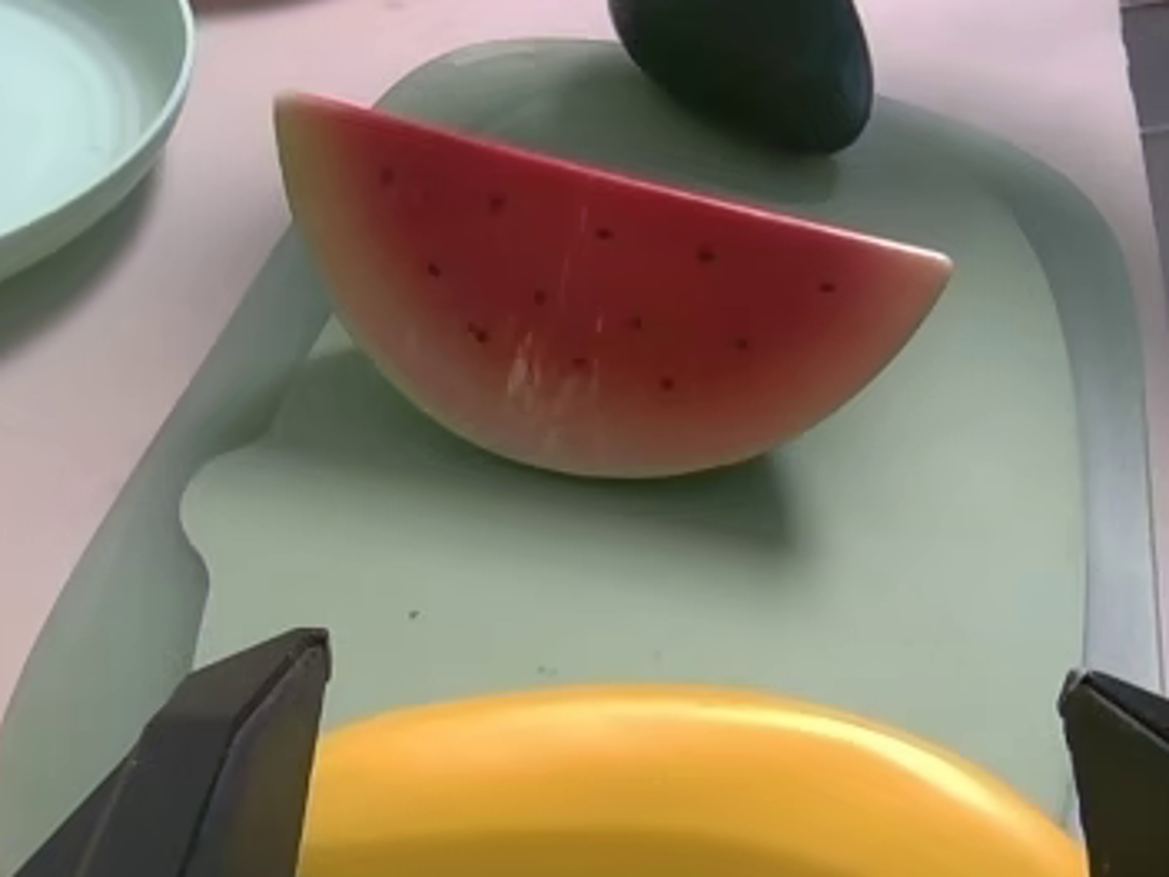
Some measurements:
the watermelon wedge at (592,323), width
Report lengths in mm. Number only.

61

What size is the watermelon wedge at (592,323) along its longest edge, in mm? Number only.

111

